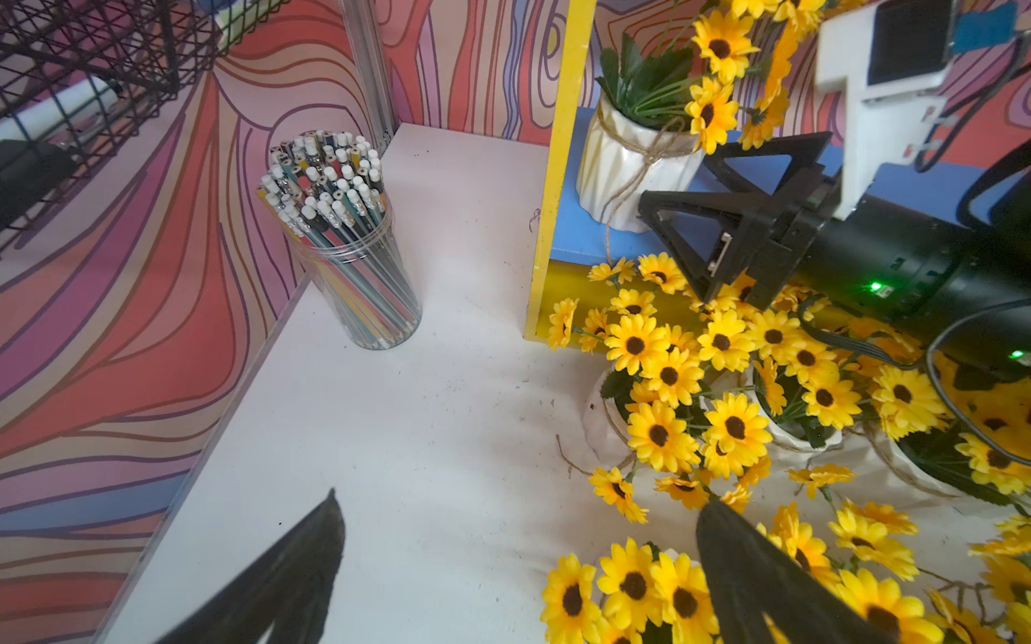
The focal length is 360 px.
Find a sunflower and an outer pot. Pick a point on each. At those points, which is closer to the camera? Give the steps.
Sunflower: at (635, 341), depth ≈ 22.8 cm
Outer pot: at (610, 164), depth ≈ 26.1 cm
Comparison: 22.8 < 26.1
Answer: sunflower
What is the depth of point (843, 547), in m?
0.195
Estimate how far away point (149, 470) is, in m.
0.312
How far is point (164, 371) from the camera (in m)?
0.311
